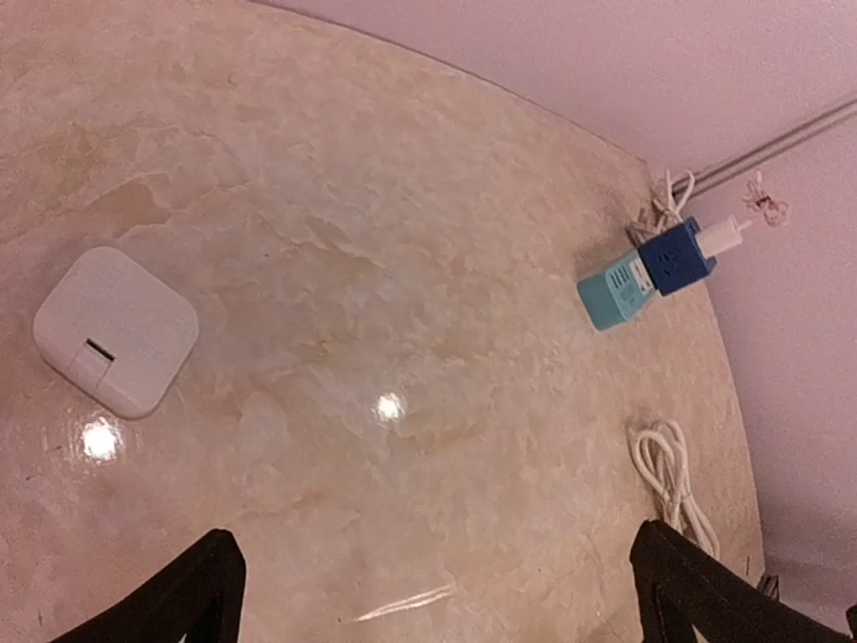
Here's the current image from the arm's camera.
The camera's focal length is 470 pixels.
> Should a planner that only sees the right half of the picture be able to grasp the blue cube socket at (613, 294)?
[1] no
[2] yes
[2]
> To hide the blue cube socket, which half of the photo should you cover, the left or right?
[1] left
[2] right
[2]
